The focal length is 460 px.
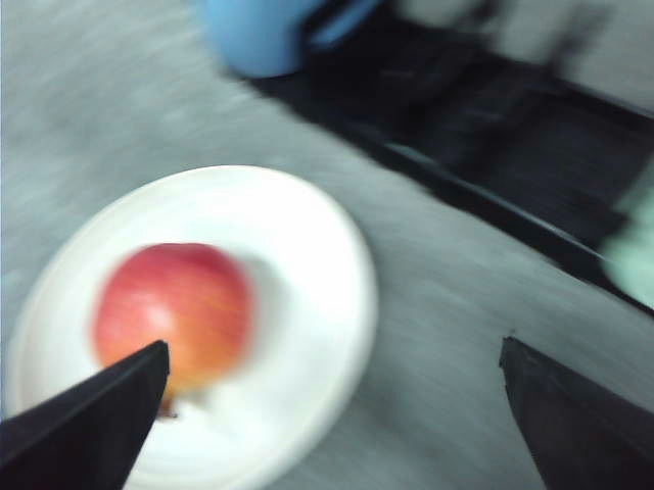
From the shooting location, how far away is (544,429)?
0.318ft

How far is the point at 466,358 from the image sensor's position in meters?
0.242

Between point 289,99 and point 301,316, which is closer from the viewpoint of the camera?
point 301,316

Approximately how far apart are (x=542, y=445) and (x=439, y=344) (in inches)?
5.94

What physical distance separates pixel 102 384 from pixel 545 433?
93 millimetres

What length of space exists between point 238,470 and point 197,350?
6.0 centimetres

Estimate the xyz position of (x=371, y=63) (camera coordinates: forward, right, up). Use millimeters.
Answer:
(341, 26, 133)

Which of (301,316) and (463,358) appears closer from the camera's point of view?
(463,358)

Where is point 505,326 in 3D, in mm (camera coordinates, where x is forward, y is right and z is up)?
(247, 90, -44)

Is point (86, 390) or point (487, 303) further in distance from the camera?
point (487, 303)

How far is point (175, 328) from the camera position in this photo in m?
0.212

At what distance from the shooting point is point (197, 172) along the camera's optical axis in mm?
306

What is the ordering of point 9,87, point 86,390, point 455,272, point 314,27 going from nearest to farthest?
point 86,390 → point 455,272 → point 314,27 → point 9,87

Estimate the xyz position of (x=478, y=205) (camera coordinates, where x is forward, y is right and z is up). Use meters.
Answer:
(0.274, 0.085, 0.023)

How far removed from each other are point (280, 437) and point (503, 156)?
0.210 meters

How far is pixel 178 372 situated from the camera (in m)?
0.119

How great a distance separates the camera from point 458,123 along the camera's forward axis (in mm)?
299

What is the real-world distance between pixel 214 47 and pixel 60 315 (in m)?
0.194

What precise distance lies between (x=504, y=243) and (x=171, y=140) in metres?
0.255

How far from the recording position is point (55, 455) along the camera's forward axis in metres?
0.076

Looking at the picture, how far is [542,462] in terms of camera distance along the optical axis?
99 millimetres

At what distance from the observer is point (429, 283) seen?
0.874 ft

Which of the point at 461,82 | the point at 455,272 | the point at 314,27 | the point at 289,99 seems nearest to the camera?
the point at 455,272
